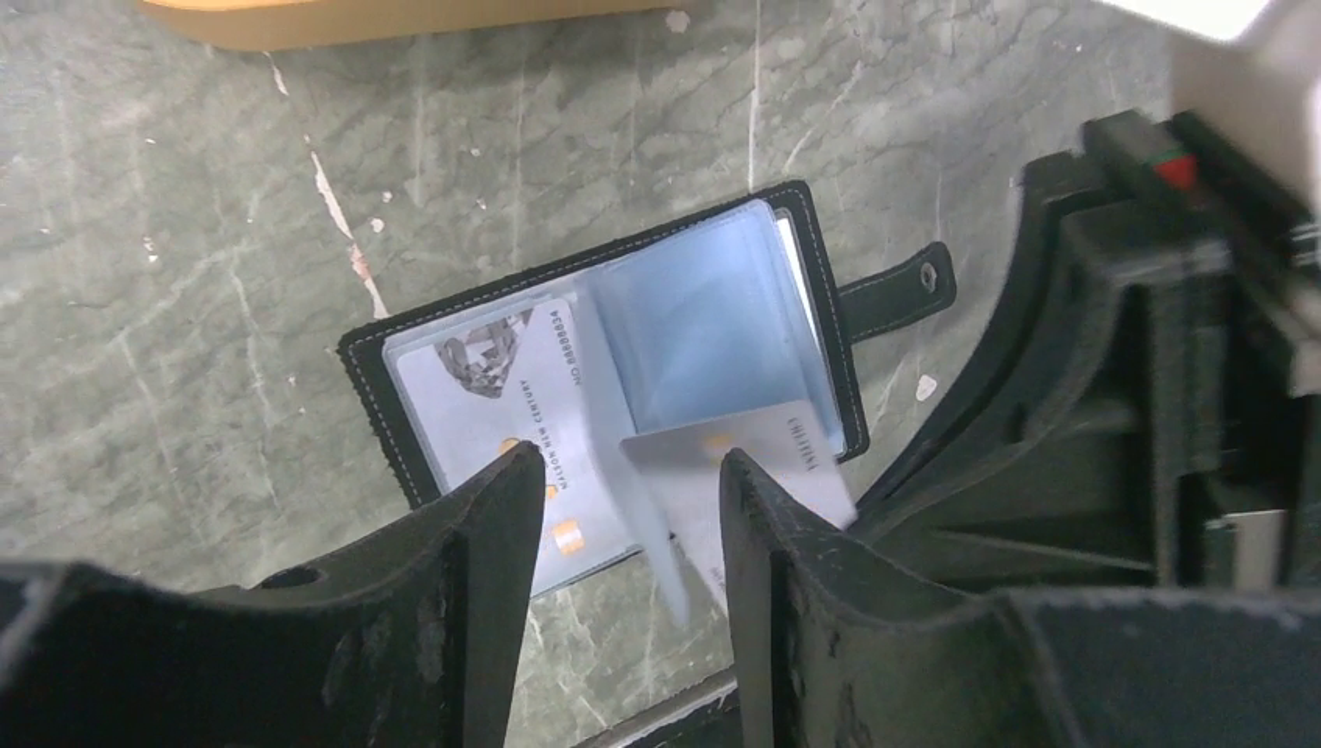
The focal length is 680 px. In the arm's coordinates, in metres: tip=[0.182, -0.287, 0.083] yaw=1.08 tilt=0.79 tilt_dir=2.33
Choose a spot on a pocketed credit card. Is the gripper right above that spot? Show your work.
Pocketed credit card: at (676, 455)
Spot straight below the gripper: (572, 402)
Error right in the image: about 0.021 m
Error up in the image: about -0.008 m
Image right, in the arm's axes = (cos(yaw), sin(yaw)) = (cos(1.08), sin(1.08)) = (0.471, 0.882)
Image up, in the arm's axes = (-sin(yaw), cos(yaw)) = (-0.882, 0.471)
Move = error right * image right + error up * image up = 0.021 * (0.471, 0.882) + (-0.008) * (-0.882, 0.471) = (0.017, 0.015) m
New position = tip + move = (0.182, -0.287) + (0.017, 0.015) = (0.199, -0.272) m
Length of the move = sqrt(0.017^2 + 0.015^2) = 0.023 m
Lined up (within 0.02 m)? 0.023 >= 0.02, so no
